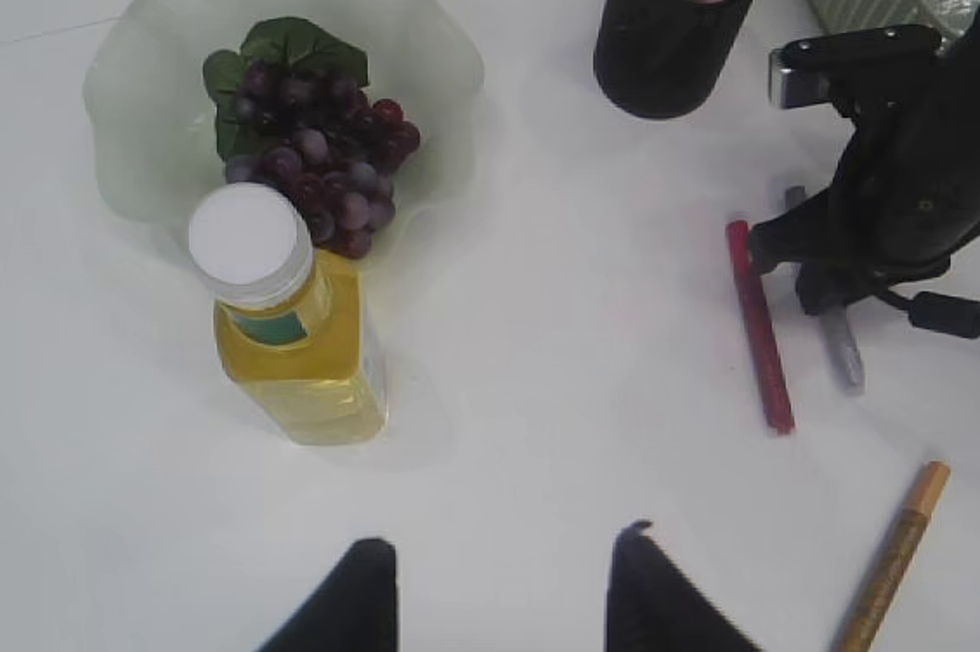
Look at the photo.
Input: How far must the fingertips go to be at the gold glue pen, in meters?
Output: about 0.393 m
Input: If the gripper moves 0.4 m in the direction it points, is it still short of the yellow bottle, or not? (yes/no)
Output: no
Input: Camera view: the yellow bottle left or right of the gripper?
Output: left
